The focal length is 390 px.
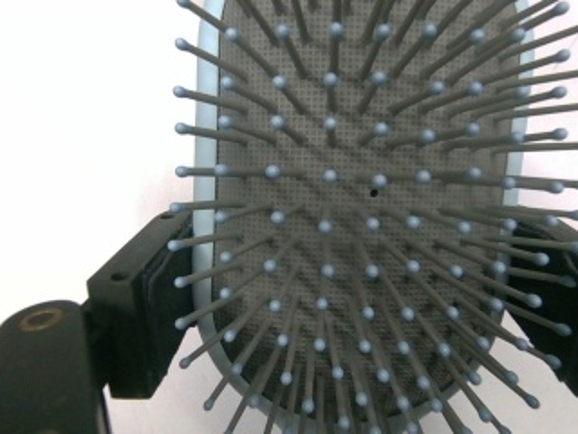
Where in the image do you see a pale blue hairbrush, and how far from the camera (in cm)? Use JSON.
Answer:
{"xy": [369, 198], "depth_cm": 8.5}

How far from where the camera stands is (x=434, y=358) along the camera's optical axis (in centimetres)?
8.8

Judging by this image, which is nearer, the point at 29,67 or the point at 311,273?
the point at 311,273

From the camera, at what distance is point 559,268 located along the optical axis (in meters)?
0.076

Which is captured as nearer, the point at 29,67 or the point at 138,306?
the point at 138,306

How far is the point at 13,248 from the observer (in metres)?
0.176

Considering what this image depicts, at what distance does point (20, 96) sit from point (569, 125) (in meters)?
0.268

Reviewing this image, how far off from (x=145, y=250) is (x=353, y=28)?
61mm

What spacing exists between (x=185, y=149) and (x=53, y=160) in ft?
0.197

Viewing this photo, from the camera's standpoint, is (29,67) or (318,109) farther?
(29,67)

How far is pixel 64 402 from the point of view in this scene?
1.97 inches

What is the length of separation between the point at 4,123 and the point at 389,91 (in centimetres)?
19.1

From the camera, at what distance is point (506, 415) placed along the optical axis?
0.150 metres

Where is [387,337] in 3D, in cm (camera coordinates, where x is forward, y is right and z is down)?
(8.8, 2.2, 2.7)

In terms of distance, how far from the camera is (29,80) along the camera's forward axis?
0.655 feet

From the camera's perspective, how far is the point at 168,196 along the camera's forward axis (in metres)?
0.181

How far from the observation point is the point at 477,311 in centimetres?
8.2

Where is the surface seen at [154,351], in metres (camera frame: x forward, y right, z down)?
(0.074, -0.024, 0.025)
